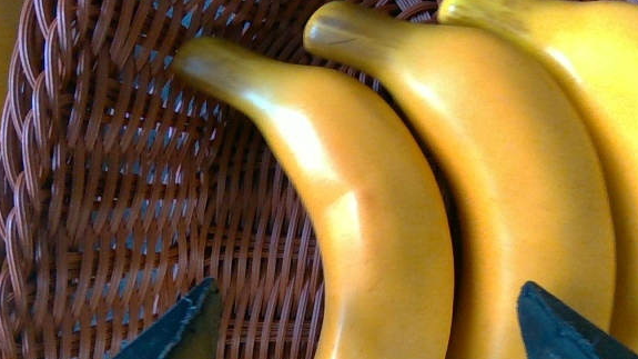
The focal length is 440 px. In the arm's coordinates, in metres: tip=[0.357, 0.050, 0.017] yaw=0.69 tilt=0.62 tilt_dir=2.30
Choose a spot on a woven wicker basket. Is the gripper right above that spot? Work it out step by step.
Woven wicker basket: pixel (134, 189)
Where the gripper would land: (365, 288)
Offset right in the picture ≈ -0.072 m
Offset up in the picture ≈ 0.027 m
Picture right, in the arm's axes = (cos(yaw), sin(yaw)) = (cos(0.69), sin(0.69)) = (0.771, 0.637)
Picture up, in the arm's axes = (-sin(yaw), cos(yaw)) = (-0.637, 0.771)
Move = offset right × picture right + offset up × picture up = -0.072 × (0.771, 0.637) + 0.027 × (-0.637, 0.771) = (-0.073, -0.025) m
Goal = tip + move = (0.357, 0.050) + (-0.073, -0.025) = (0.284, 0.025) m
Length of the move = √((-0.073)² + (-0.025)²) = 0.077 m
Lined up (within 0.02 m)? 0.077 ≥ 0.02, so no
